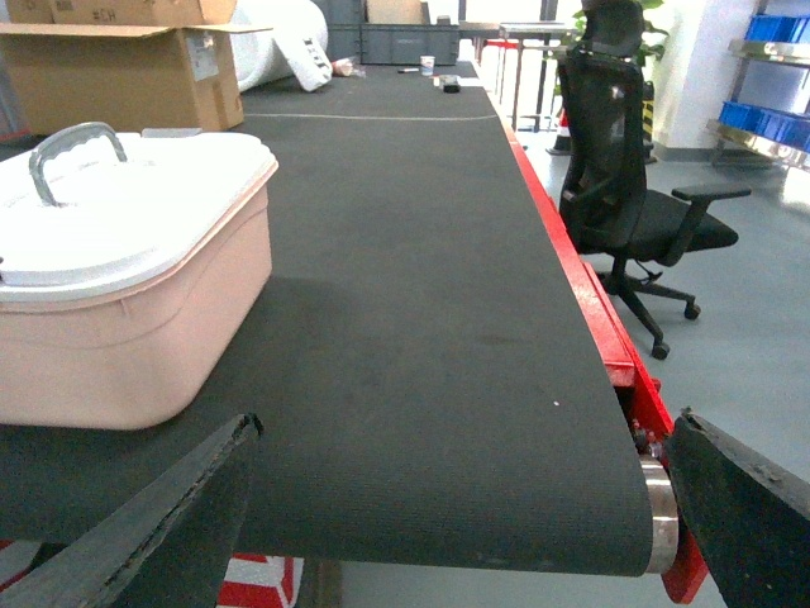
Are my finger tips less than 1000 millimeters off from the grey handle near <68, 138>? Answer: Yes.
